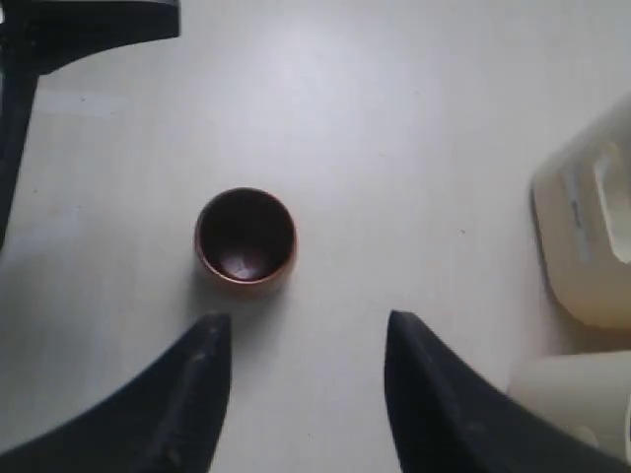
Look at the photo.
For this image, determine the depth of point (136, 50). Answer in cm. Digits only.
43.3
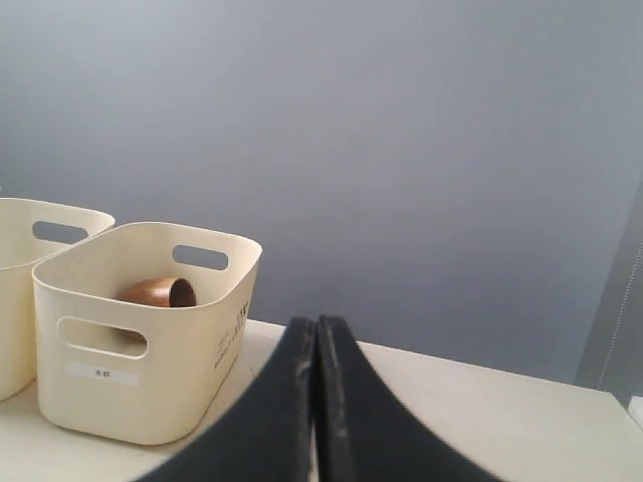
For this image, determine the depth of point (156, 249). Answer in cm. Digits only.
63.9
